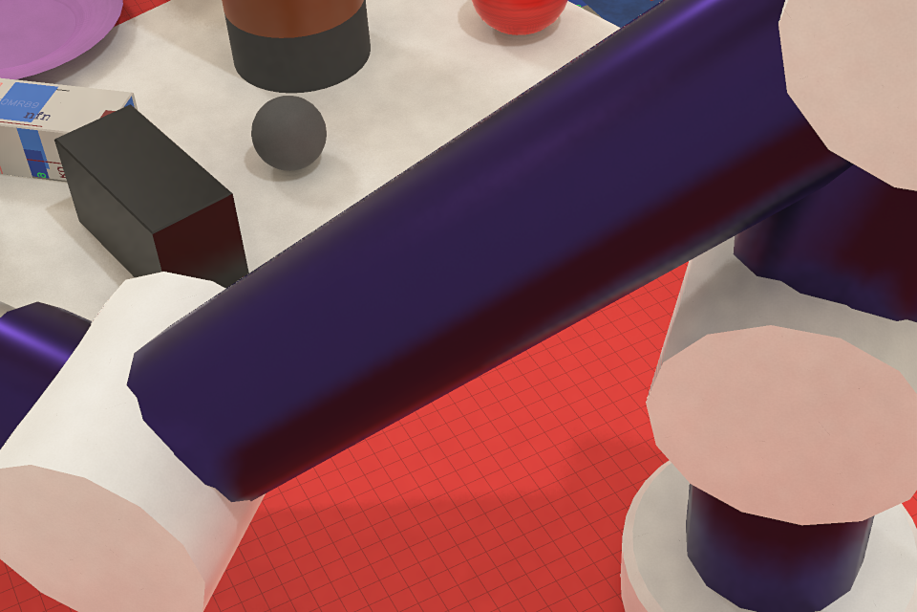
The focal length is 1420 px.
Input: Find which of the box seen at <151, 200> and the spot at pixel <787, 513> lies farther from the camera. Format: JSON
Output: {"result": "box seen at <151, 200>"}
Input: I want to know how far the ball seen at <288, 133> is from the camera. In cm, please. Format: JSON
Output: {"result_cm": 79.2}
Input: Depth of the spot at pixel <823, 498> from the viewer? In cm, please. Format: JSON
Output: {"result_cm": 47.3}
Input: Which is farther out, the spot at pixel <514, 571> or the spot at pixel <587, 60>? Format: JSON
Output: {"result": "spot at pixel <514, 571>"}
Input: Let me check the distance from the spot at pixel <587, 60> to the box seen at <151, 200>. In cm, please. Format: JSON
Output: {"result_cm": 35.7}
Input: Depth comparison between the spot at pixel <389, 304> and the spot at pixel <913, 534>: which is farther? Format: JSON
Output: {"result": "spot at pixel <913, 534>"}
